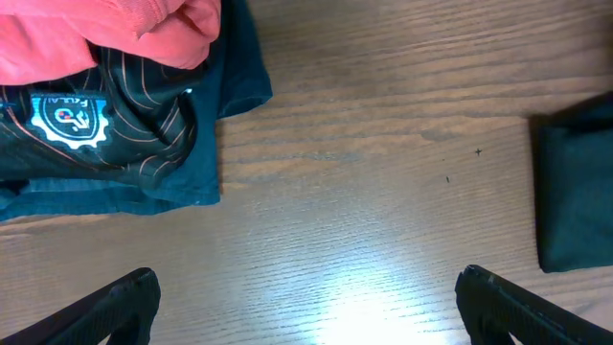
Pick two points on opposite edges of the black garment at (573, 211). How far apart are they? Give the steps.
Physical size ≈ 15.0 cm
Endpoints: (573, 107), (573, 268)
Size in pixels = 268 - 107 = 161 px
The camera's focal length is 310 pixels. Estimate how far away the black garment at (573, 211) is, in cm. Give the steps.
Depth = focal length * physical size / size in pixels = 310 * 15.0 / 161 = 28.9 cm
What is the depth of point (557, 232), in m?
0.285
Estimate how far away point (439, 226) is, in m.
0.289
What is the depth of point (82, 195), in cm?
27.1
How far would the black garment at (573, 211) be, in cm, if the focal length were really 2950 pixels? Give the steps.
Depth = focal length * physical size / size in pixels = 2950 * 15.0 / 161 = 274.8 cm
